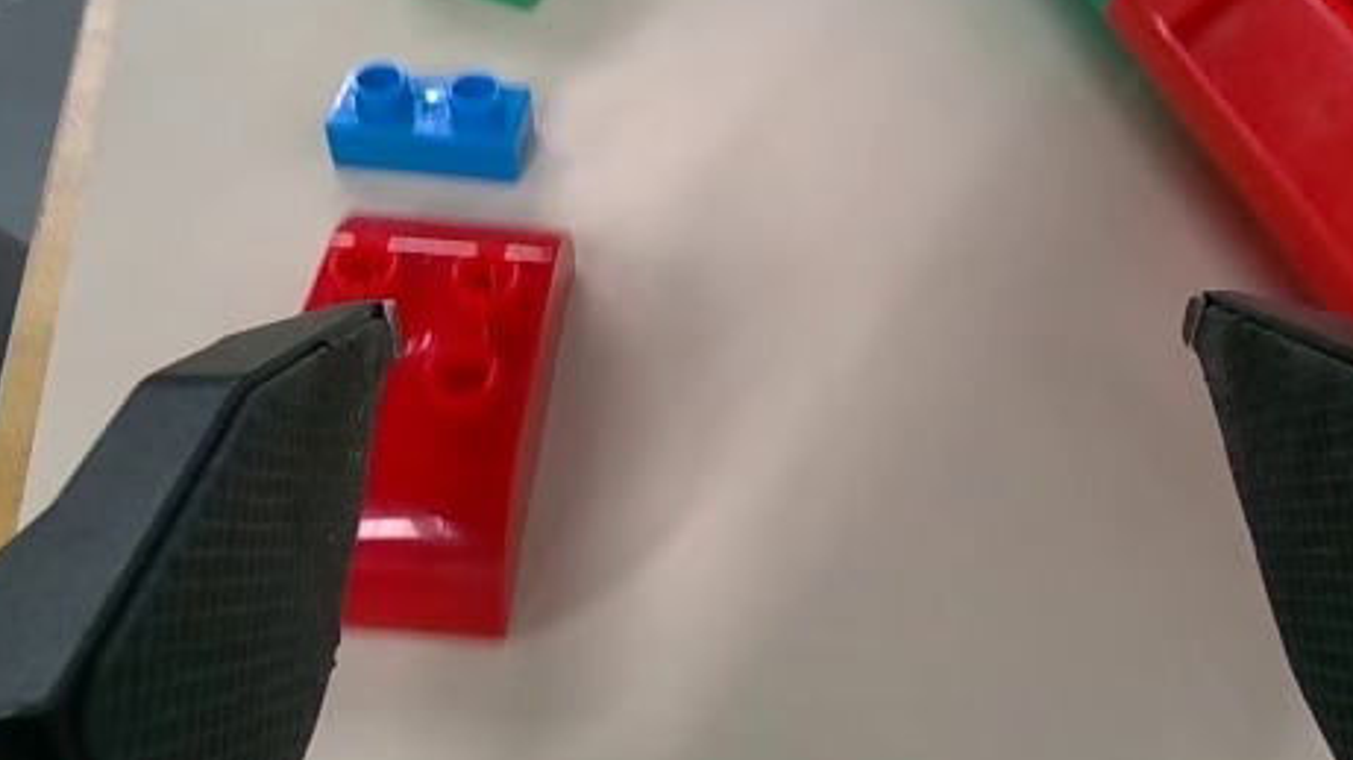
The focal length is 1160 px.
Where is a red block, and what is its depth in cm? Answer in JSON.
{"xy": [438, 412], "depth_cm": 14.6}
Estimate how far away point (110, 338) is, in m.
0.172
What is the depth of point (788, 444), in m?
0.165
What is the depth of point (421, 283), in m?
0.161
